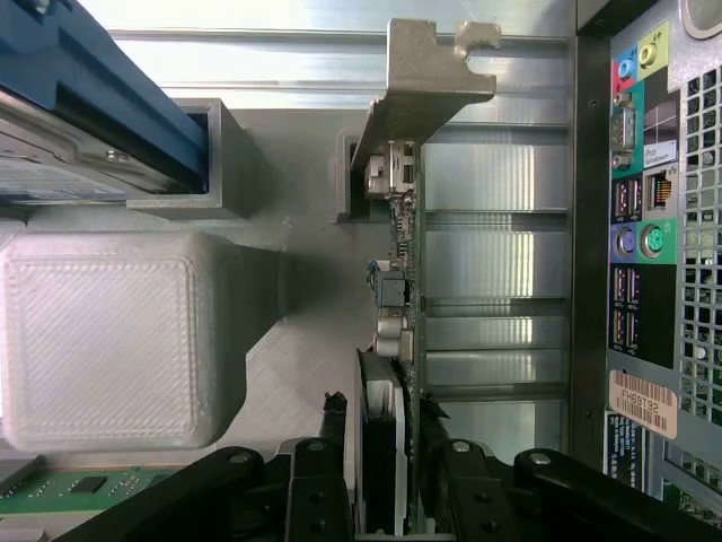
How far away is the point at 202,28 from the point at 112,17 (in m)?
0.04

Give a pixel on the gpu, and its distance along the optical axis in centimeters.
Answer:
(389, 296), 12.8 centimeters

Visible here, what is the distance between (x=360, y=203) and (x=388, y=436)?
3.45 inches

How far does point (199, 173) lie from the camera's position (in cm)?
15.2

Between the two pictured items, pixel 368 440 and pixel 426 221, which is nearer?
pixel 368 440

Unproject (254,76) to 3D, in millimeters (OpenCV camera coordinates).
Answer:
(-47, -89, 197)

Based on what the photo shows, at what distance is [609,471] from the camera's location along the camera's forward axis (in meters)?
0.20

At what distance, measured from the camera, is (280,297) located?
0.638 feet

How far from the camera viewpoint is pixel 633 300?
175 millimetres

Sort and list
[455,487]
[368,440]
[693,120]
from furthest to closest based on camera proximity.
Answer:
[693,120], [368,440], [455,487]

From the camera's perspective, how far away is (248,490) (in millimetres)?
94

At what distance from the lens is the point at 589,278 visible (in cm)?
19.1

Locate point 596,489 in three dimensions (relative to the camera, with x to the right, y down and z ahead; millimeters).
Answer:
(47, 42, 87)

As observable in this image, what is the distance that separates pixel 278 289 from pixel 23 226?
11.1 centimetres

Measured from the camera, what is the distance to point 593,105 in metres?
0.19

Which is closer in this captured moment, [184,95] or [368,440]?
[368,440]

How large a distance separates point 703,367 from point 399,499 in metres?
0.11

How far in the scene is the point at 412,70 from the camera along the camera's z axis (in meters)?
0.07
